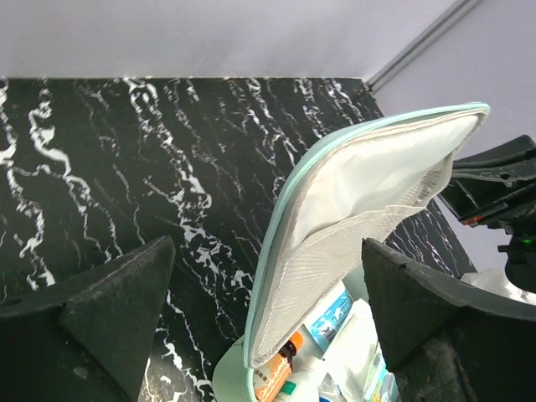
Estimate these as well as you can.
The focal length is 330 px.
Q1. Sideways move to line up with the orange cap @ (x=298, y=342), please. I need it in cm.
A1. Close to 3.6 centimeters right.

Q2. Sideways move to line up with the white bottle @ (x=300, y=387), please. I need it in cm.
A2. Close to 3.6 centimeters right.

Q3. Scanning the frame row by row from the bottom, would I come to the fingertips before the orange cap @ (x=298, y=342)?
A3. No.

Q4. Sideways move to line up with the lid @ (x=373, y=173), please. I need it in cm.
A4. Close to 6.8 centimeters right.

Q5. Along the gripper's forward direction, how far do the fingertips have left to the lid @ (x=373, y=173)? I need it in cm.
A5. Estimated 6.8 centimeters.

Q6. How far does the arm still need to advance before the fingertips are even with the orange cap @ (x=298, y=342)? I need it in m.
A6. Close to 0.042 meters.

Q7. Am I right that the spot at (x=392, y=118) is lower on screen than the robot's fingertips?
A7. No.

